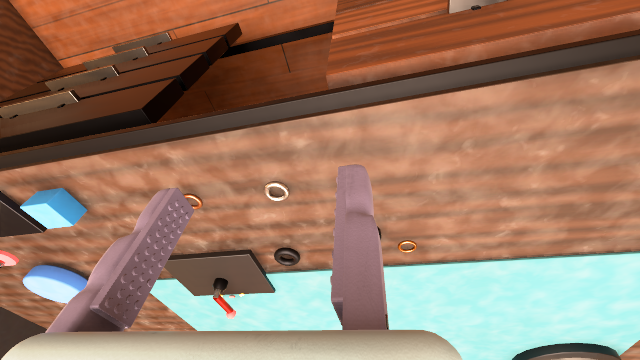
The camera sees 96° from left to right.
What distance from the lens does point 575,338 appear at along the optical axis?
735 millimetres

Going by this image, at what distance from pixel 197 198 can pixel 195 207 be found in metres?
0.025

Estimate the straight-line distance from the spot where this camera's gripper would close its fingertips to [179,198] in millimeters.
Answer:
73

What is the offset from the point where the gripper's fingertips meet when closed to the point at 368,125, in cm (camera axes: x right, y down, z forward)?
(5.6, -7.3, 26.2)

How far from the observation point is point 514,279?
57.9 cm

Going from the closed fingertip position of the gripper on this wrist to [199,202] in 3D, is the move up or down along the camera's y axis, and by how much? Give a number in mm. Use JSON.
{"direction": "down", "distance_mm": 39}

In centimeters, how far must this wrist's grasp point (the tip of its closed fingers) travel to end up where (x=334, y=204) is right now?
37.2

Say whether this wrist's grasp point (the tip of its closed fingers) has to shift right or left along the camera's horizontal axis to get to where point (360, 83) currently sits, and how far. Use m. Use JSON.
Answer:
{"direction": "right", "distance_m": 0.044}

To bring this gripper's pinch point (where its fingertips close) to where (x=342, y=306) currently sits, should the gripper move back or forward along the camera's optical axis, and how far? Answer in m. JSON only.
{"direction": "back", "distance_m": 0.044}

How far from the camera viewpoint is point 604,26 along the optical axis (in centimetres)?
33.7

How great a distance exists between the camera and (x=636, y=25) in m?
0.333

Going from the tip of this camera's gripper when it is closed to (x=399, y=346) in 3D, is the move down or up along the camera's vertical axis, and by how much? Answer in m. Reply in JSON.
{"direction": "down", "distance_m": 0.028}

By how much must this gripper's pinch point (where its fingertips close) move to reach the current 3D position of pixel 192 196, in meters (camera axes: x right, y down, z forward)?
(-0.227, 0.028, 0.374)

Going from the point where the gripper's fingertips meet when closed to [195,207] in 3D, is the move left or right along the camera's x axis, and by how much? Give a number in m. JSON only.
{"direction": "left", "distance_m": 0.230}

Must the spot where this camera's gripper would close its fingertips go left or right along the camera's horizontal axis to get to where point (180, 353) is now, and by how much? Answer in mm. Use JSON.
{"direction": "left", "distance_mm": 36}

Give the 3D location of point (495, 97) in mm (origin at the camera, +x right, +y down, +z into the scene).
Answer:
(209, -98, 342)

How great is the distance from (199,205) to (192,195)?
23mm

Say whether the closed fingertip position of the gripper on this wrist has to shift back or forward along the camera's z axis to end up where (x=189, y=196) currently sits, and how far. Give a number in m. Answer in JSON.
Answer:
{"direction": "forward", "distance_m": 0.373}

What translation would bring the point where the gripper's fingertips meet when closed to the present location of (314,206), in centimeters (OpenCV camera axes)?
(-1.8, 4.5, 37.6)

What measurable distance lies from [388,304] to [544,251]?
342mm
